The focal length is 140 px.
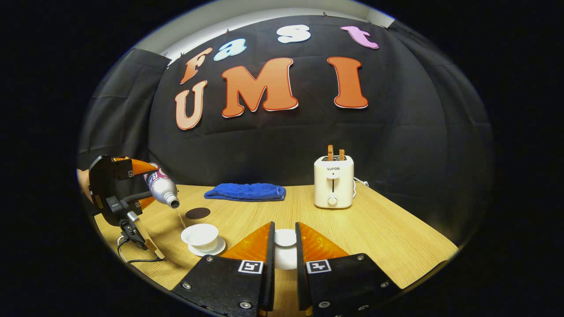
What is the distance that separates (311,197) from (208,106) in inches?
28.44

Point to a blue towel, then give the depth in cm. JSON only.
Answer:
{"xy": [245, 192], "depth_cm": 56.5}

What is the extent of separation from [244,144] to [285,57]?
21.15 inches

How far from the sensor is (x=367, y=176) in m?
0.57

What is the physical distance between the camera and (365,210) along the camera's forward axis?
341mm

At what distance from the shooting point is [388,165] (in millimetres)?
508

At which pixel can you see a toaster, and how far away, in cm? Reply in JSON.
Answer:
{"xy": [334, 181], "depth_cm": 37.4}

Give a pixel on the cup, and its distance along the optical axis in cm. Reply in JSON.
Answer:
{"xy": [201, 234], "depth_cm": 21.0}

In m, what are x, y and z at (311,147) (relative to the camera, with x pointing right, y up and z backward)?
(0.121, 0.074, -0.598)

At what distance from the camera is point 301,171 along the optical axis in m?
0.64

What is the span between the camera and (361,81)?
1.426 ft

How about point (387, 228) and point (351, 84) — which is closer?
point (387, 228)

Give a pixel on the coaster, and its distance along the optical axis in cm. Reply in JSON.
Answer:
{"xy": [197, 213], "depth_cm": 40.8}

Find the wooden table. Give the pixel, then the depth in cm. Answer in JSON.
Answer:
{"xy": [375, 229], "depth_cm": 24.2}

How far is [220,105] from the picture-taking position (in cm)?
61.5

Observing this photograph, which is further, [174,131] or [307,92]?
[174,131]

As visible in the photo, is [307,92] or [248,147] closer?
[307,92]

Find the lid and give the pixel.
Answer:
[285,251]

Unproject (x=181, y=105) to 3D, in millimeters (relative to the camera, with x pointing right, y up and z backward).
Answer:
(-653, 415, -657)

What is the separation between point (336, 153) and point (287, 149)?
221 millimetres

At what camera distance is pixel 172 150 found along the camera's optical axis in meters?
0.73

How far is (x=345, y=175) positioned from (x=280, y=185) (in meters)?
0.38

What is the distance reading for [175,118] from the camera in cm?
68.0
